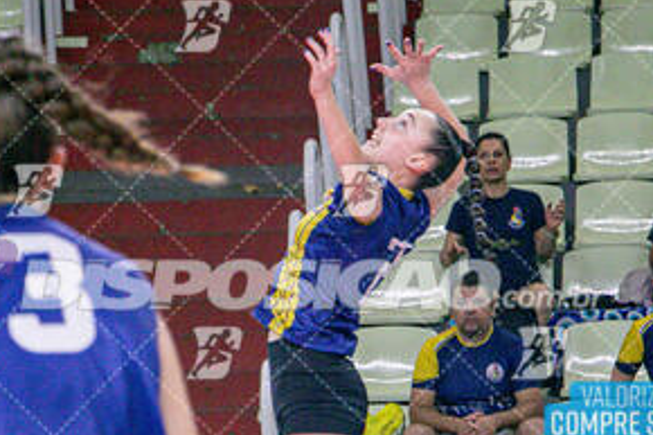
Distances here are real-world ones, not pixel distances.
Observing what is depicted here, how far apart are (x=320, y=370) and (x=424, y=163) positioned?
732mm

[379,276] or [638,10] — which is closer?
[379,276]

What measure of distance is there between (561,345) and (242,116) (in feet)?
7.98

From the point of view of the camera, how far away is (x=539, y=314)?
29.1ft

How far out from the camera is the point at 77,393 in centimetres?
296

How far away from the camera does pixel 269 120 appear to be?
10.5m

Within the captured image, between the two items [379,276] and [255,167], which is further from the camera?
[255,167]

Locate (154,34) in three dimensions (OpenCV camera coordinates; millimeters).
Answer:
(-983, -1042, 11298)

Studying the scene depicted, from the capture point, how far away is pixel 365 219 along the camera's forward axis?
6.08 metres

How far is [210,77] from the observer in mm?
10962

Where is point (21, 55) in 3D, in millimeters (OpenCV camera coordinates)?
(-466, -248, 3015)

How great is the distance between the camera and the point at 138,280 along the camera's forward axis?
307 centimetres

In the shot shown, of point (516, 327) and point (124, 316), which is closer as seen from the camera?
point (124, 316)

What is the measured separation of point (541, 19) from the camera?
35.2ft

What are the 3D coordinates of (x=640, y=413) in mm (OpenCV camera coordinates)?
(1246, 778, 7940)

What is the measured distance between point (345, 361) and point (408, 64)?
0.97 metres

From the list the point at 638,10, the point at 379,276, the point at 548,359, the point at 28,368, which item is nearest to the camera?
the point at 28,368

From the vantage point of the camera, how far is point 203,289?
9.54m

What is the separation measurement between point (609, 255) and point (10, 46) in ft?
21.6

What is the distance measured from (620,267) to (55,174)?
21.5 ft

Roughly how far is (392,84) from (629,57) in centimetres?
123

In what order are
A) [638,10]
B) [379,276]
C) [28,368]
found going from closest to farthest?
[28,368] → [379,276] → [638,10]

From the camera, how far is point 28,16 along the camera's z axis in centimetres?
1064
